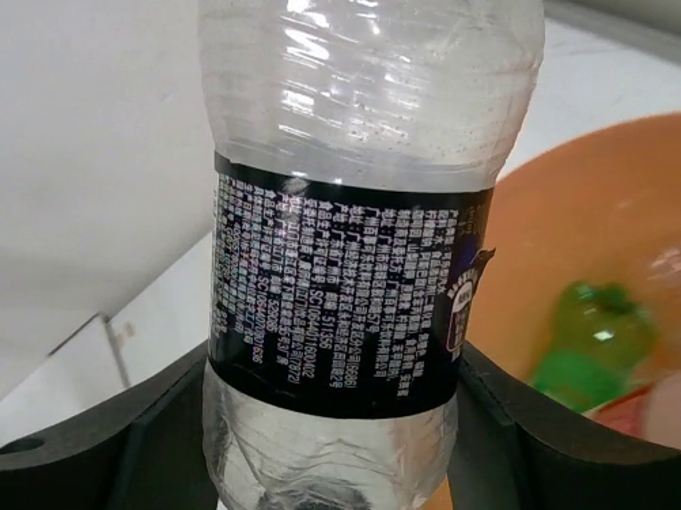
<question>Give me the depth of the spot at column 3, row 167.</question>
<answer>0.608 meters</answer>
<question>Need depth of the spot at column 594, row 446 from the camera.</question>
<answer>0.067 meters</answer>
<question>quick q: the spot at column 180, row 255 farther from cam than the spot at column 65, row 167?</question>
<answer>Yes</answer>
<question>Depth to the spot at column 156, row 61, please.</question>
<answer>0.628 meters</answer>
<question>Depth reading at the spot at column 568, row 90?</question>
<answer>0.593 meters</answer>
